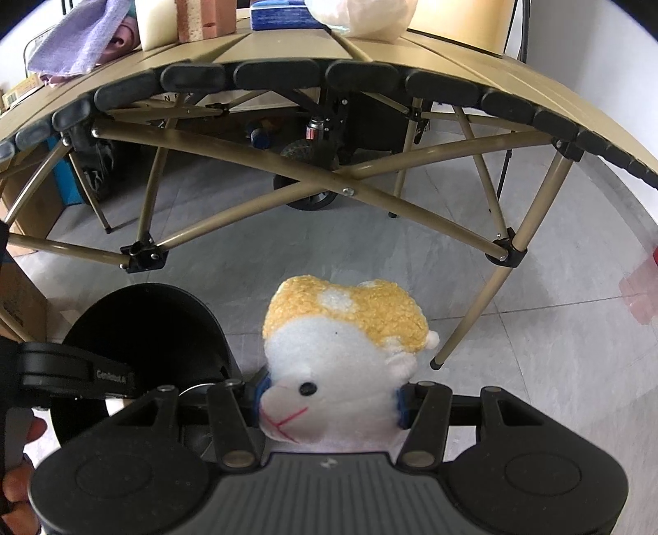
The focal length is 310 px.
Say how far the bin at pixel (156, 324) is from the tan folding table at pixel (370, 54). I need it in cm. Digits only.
36.2

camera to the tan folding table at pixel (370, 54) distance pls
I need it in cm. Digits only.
9.7

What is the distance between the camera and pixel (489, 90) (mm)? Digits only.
88

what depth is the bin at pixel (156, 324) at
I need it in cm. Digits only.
33.7

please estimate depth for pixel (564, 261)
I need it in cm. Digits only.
75.5

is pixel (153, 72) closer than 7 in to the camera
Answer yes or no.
yes

